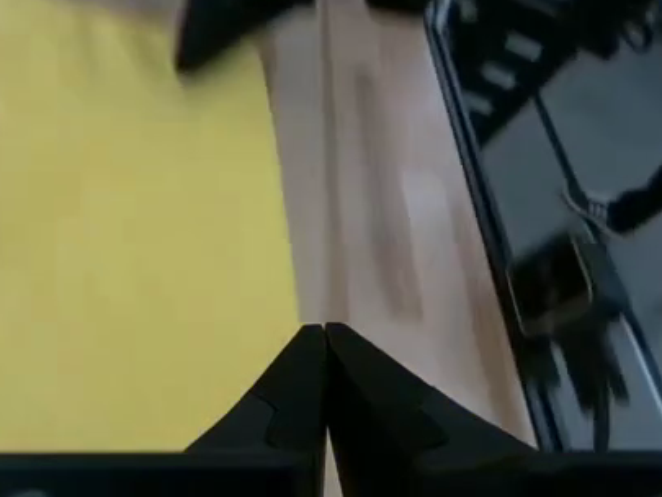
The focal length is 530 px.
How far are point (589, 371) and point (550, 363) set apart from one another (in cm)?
2.1

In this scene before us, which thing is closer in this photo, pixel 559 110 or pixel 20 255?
pixel 20 255

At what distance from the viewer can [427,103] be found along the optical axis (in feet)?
1.34

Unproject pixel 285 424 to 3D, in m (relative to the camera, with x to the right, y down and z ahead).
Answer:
(-0.006, 0.021, 0.064)

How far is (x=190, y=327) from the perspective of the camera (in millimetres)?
207

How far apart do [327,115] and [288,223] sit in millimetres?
103

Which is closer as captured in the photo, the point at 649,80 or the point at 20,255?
the point at 20,255

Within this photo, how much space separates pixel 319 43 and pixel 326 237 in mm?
184

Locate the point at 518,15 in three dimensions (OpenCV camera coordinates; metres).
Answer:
(0.206, -0.258, 0.612)

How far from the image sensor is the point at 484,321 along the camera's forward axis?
11.68 inches

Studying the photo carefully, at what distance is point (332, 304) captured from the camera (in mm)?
251

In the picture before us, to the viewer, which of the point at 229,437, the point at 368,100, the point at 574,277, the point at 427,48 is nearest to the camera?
the point at 229,437

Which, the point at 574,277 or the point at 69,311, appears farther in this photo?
the point at 574,277

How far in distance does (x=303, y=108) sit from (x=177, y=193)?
0.395 ft

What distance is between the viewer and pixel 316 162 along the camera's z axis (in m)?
0.31

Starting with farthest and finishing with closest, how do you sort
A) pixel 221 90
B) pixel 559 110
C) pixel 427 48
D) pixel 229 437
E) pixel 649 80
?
pixel 649 80 > pixel 559 110 > pixel 427 48 > pixel 221 90 > pixel 229 437

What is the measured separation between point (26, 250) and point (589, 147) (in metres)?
2.59

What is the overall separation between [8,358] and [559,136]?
2.53m

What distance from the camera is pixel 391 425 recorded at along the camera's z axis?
0.214 feet

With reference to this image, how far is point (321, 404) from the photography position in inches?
2.79

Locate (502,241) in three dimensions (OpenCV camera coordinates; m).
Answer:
(0.106, -0.005, 0.345)

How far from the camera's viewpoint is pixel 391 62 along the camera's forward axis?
16.63 inches

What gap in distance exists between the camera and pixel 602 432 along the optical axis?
0.26 metres
